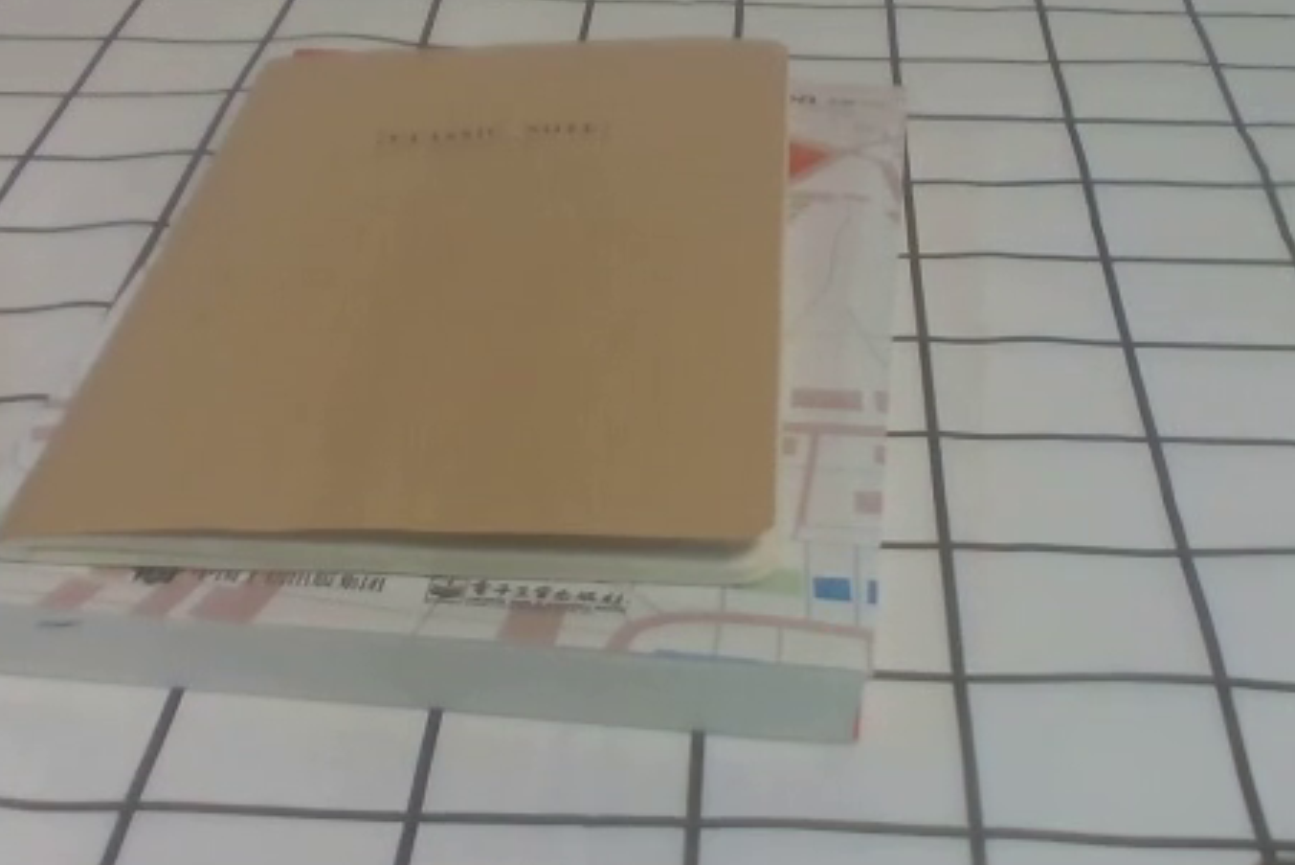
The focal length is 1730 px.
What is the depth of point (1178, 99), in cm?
51.2
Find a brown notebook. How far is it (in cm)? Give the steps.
Pixel: (455, 308)
Endpoints: (138, 294), (778, 313)
Size in pixels = √((778 - 138)² + (313 - 294)²) = 640 px
True size ≈ 14.1 cm
Distance from the camera = focal length · true size / size in pixels = 1730 · 14.1 / 640 = 38.1 cm
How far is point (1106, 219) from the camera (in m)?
0.458
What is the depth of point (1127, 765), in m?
0.308
